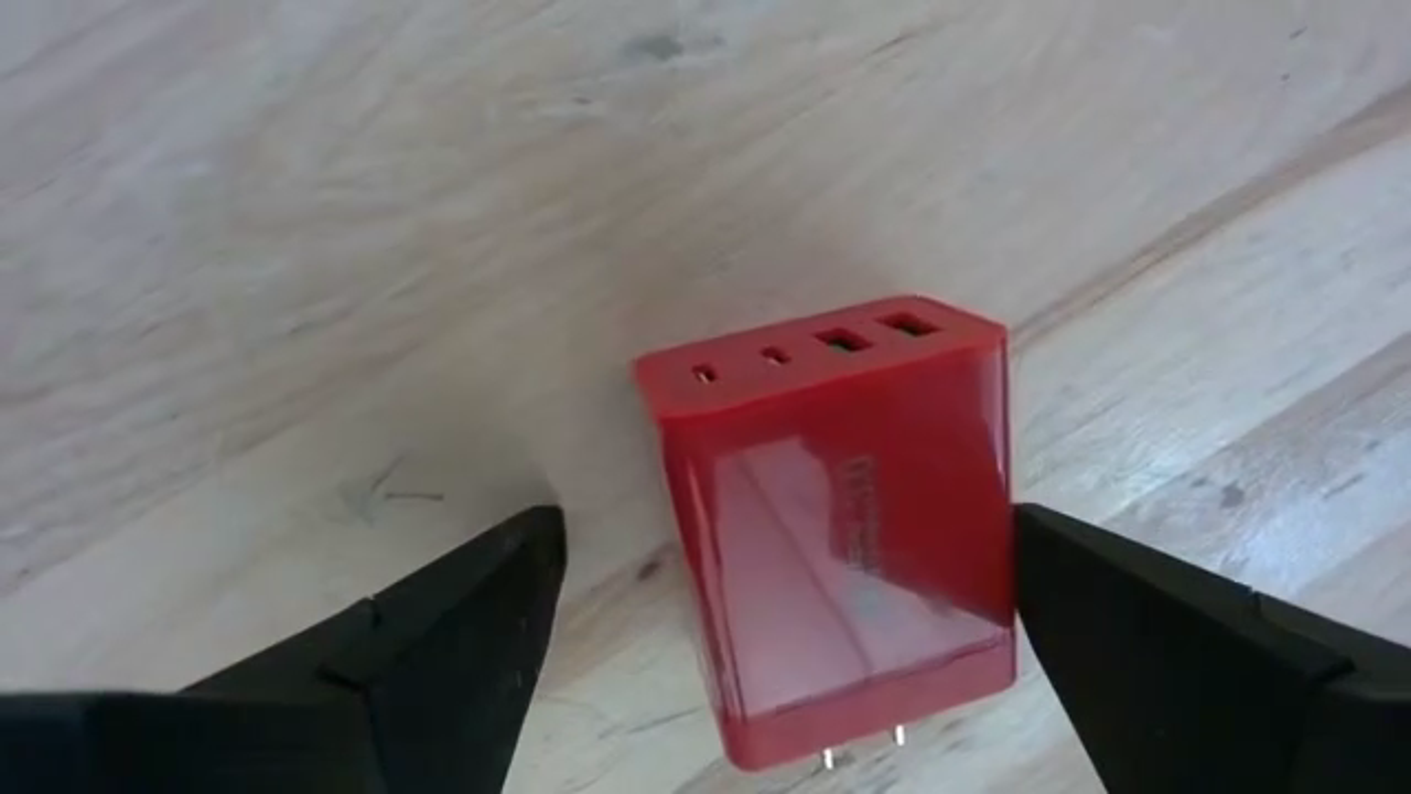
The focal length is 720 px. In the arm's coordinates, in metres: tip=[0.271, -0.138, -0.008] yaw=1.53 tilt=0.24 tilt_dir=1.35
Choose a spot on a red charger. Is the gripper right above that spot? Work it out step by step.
Red charger: pixel (849, 554)
Spot straight below the gripper: (777, 529)
Error right in the image ≈ 0.002 m
Error up in the image ≈ 0.009 m (measured in the arm's xy plane; from this camera angle, the point appears below the landing spot)
Image right, in the arm's axes = (cos(yaw), sin(yaw)) = (cos(1.53), sin(1.53)) = (0.041, 0.999)
Image up, in the arm's axes = (-sin(yaw), cos(yaw)) = (-0.999, 0.041)
Move = error right × image right + error up × image up = 0.002 × (0.041, 0.999) + 0.009 × (-0.999, 0.041) = (-0.009, 0.002) m
Target = tip + move = (0.271, -0.138) + (-0.009, 0.002) = (0.262, -0.136) m
Length of the move = √((-0.009)² + 0.002²) = 0.009 m
Lined up (within 0.02 m)? 0.009 < 0.02, so yes
